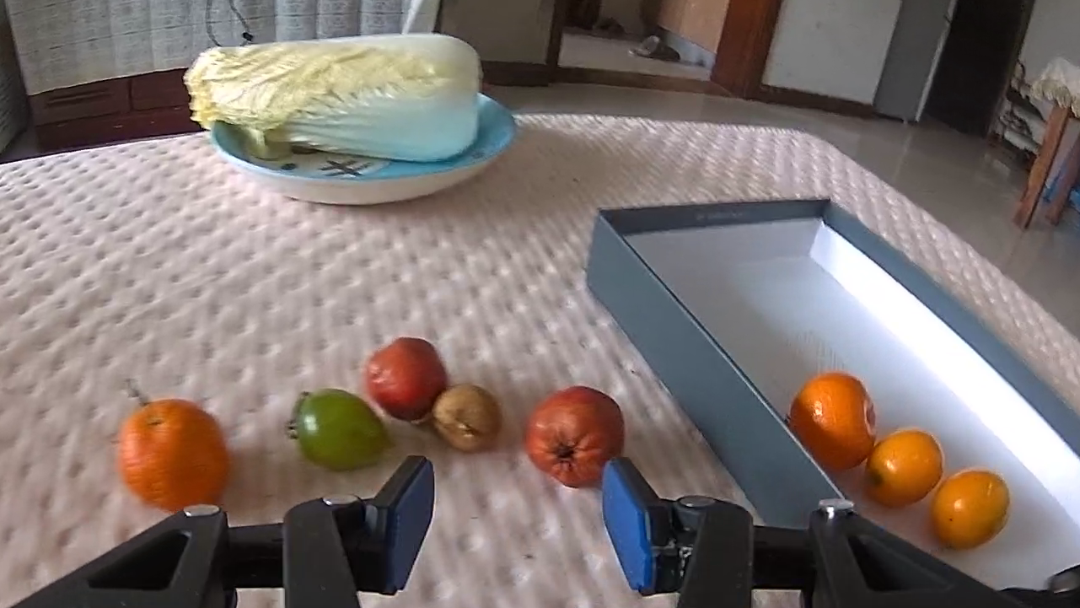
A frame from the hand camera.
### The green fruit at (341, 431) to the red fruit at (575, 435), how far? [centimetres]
7.7 centimetres

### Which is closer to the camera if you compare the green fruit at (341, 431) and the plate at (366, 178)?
The green fruit

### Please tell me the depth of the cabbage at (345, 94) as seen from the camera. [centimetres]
35.2 centimetres

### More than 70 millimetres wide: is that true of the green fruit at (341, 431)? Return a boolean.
False

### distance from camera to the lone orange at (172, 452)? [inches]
6.8 inches

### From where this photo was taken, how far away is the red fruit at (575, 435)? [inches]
8.0 inches

